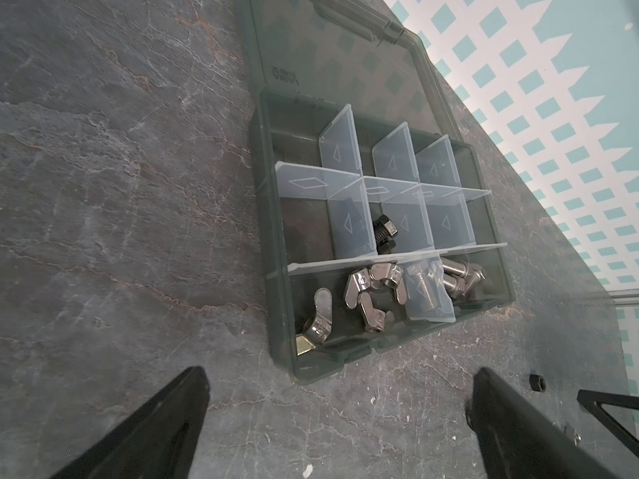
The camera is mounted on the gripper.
How far is the spot at (432,381) from me, looking through this camera?
~282 mm
How far is the spot at (80,363) from me, looking through this camera?
~157 mm
How far is the spot at (147,307) from me, looking through this camera?
~177 mm
